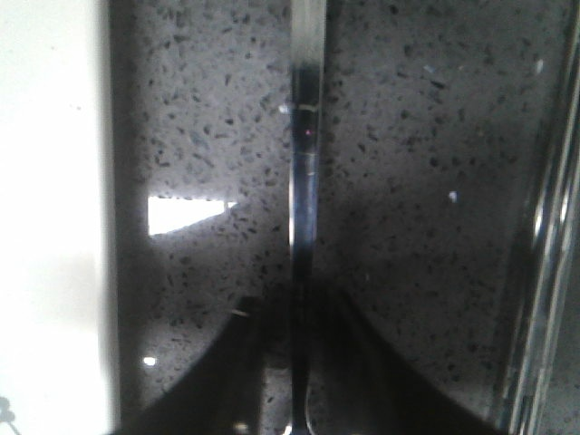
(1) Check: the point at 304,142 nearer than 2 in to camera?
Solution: Nope
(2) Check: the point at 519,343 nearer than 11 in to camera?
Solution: Yep
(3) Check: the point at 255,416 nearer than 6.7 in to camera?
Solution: Yep
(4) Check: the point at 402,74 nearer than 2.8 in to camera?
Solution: Nope
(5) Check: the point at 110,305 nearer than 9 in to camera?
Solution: Yep
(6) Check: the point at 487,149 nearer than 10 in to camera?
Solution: Yep
